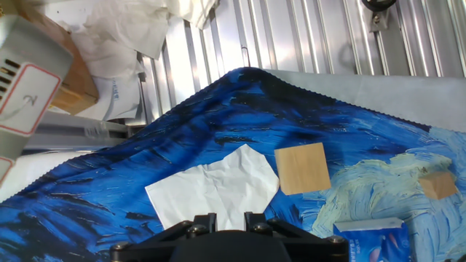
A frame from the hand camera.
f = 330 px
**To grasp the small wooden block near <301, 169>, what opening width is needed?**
6.2 cm

